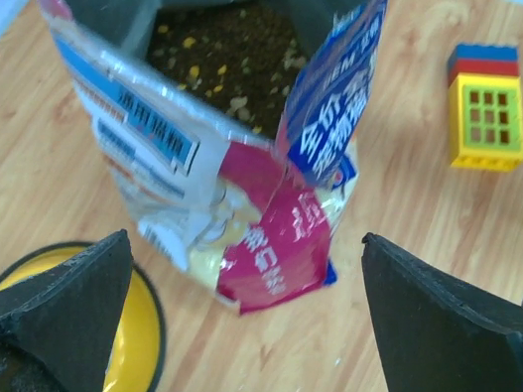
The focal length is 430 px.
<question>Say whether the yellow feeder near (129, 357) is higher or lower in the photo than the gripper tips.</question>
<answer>Lower</answer>
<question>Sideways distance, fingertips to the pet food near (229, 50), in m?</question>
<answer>Left by 0.019 m</answer>
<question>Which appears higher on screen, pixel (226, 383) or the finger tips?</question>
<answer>The finger tips</answer>
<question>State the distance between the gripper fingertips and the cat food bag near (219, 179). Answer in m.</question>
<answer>Approx. 0.082 m</answer>
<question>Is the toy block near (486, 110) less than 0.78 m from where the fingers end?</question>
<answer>Yes</answer>
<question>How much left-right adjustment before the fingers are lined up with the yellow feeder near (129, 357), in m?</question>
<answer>Left by 0.112 m</answer>
